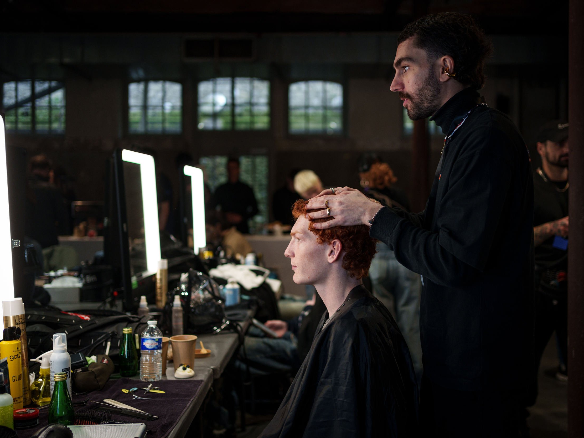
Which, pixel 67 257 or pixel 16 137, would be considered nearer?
pixel 67 257

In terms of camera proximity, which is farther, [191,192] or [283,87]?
[283,87]

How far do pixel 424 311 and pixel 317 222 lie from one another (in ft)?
1.21

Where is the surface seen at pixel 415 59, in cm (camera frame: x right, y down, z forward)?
(33, -43, 132)

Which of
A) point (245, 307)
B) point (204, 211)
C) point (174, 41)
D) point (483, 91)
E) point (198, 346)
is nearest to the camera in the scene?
point (198, 346)

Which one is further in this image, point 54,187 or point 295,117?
point 295,117

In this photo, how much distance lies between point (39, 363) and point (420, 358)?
7.72 ft

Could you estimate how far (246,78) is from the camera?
9399 millimetres

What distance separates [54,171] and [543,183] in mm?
8106

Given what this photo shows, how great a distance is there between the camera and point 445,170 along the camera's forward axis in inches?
50.7

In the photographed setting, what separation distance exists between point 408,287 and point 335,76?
717cm

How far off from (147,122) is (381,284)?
24.8ft

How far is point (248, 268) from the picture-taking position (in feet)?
11.1

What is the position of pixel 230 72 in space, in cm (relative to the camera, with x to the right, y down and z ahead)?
(-110, -264, 886)

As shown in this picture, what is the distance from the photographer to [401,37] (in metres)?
1.37

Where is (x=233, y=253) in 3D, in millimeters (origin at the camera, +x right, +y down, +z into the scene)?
(-540, 324, 4550)

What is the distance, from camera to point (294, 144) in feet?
31.0

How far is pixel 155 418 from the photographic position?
1.23 m

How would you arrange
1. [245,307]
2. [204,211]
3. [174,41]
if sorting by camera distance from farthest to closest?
[174,41] > [204,211] > [245,307]

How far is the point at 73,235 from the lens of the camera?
20.4 ft

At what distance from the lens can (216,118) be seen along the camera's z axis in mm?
9479

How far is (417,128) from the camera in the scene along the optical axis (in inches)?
236

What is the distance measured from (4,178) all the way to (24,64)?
328 inches
